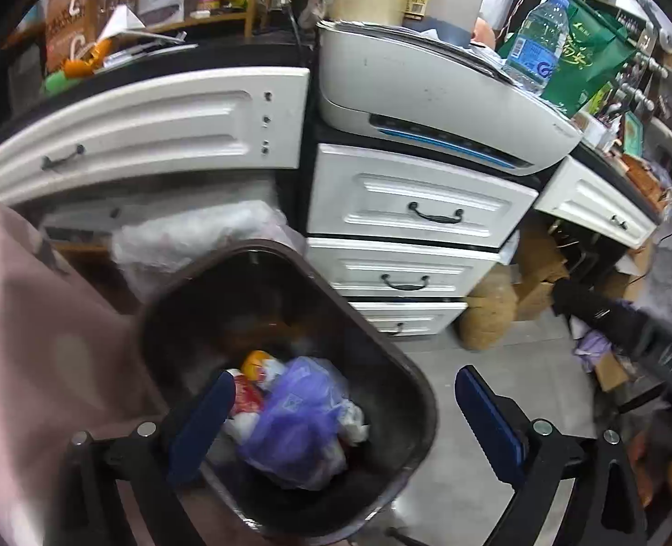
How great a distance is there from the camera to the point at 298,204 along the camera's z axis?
450 mm

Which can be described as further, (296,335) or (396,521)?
(396,521)

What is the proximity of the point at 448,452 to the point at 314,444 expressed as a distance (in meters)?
0.55

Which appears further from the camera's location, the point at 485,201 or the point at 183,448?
the point at 485,201

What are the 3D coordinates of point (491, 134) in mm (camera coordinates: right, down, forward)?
(211, -194, 310)

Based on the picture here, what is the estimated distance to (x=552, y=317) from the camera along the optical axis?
3.443ft

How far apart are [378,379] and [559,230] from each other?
108.6 cm

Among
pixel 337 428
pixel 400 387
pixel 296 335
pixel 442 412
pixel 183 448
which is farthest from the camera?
pixel 442 412

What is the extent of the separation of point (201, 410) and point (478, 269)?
63.4 cm

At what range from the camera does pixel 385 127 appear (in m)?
0.33

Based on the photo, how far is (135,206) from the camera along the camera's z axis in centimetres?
45.8

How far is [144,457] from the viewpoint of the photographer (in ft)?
0.16

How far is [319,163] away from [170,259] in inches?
11.56

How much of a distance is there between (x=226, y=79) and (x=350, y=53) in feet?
0.47

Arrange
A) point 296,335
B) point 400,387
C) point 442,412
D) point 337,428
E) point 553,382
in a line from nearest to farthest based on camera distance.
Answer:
point 400,387 → point 337,428 → point 296,335 → point 442,412 → point 553,382

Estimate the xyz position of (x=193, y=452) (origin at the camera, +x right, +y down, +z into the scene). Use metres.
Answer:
(-0.046, 0.056, 0.067)

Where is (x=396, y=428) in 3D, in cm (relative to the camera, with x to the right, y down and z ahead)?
(6.7, 17.5, 27.9)

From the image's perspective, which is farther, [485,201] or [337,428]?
[485,201]

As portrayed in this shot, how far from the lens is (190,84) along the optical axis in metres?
0.24

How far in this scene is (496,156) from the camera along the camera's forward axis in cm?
35.9

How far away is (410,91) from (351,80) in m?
0.07

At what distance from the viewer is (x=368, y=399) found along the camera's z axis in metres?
0.33

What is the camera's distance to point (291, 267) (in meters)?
0.31
